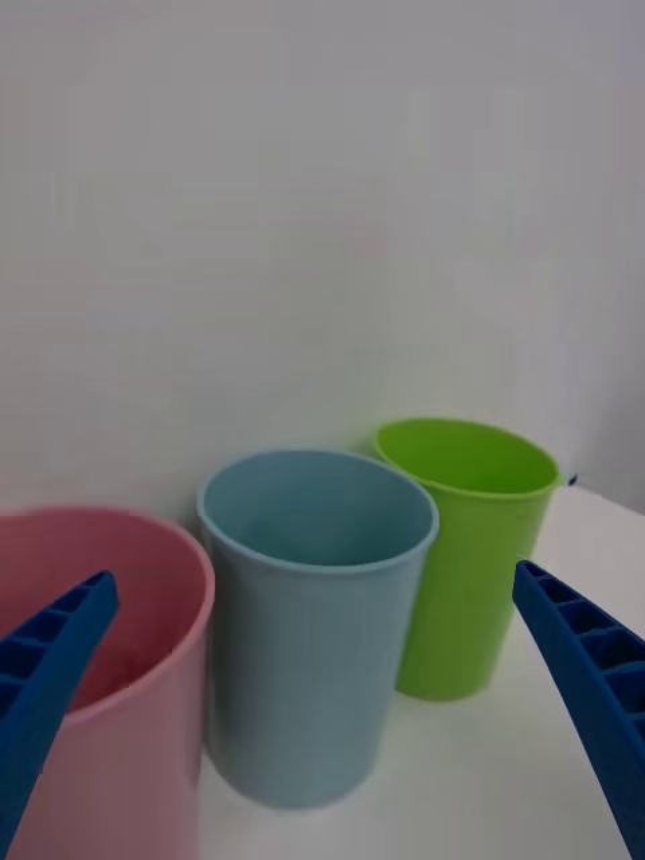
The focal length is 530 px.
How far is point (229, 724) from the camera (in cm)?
37.8
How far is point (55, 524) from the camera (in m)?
0.329
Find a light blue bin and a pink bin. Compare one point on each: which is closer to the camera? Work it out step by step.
Light blue bin: at (316, 583), depth ~ 30.1 cm
Pink bin: at (126, 762), depth ~ 22.9 cm
Comparison: 22.9 < 30.1
Closer: pink bin
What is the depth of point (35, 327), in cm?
30.8
